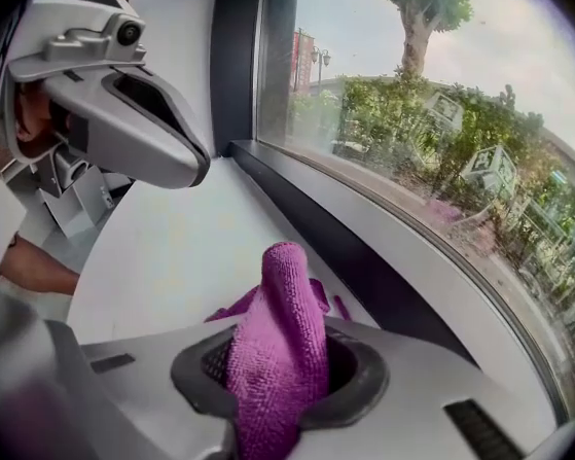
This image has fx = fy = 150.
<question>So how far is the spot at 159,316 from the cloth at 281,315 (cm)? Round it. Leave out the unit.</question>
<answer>11</answer>
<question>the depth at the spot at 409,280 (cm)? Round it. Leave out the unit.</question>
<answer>8</answer>
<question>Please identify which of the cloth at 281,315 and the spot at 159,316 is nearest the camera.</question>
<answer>cloth at 281,315</answer>
